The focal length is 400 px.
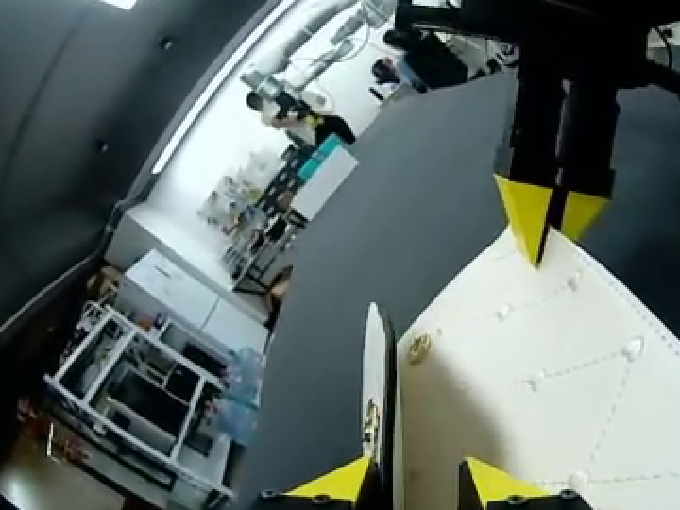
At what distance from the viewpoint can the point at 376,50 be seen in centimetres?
523.4

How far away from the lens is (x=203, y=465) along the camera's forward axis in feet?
11.03

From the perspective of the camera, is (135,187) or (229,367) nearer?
(229,367)

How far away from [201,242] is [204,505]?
4.11 meters

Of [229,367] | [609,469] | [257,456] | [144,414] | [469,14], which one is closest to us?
[609,469]

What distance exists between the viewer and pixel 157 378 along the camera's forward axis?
12.620 feet

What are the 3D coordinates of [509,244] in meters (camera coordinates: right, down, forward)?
(0.080, -0.007, 0.180)

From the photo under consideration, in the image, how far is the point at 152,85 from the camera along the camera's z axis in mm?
5063

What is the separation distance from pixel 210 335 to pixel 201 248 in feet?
6.35

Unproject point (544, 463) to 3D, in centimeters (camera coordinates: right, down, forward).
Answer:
(6.4, 6.6, 10.2)

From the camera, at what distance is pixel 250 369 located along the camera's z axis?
378.8cm

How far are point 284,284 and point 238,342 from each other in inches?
46.89

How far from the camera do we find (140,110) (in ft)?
16.96

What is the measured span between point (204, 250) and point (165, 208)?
1067mm

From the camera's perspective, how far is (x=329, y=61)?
8.145 ft

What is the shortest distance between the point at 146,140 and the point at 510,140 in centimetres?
641.8

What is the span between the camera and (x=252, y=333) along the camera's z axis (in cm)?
525.8

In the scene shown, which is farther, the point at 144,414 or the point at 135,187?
the point at 135,187

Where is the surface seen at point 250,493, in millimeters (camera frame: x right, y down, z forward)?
(-122, 280, 415)

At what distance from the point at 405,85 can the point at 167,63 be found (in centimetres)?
341.8

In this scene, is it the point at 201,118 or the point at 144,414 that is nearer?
the point at 144,414

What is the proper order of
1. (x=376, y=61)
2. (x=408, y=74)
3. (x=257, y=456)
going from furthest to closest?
(x=376, y=61)
(x=408, y=74)
(x=257, y=456)

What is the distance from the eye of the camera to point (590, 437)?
94 millimetres
